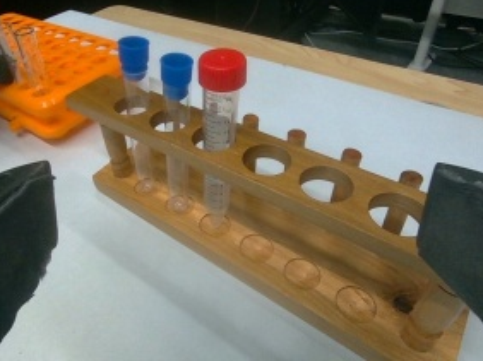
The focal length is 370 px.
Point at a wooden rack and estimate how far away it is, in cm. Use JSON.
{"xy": [281, 199], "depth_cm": 15.9}
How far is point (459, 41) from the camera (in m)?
1.704
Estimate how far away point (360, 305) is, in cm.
18.9
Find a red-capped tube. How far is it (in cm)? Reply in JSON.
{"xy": [221, 71], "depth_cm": 15.0}
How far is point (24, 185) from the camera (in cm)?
7.3
